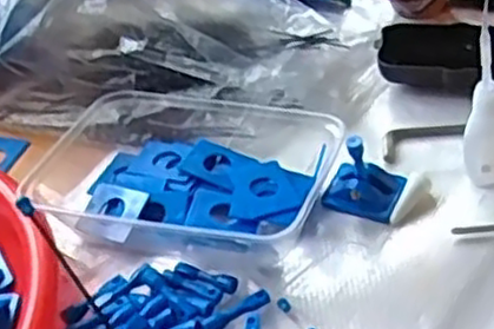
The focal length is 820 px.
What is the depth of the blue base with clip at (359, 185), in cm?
47.4
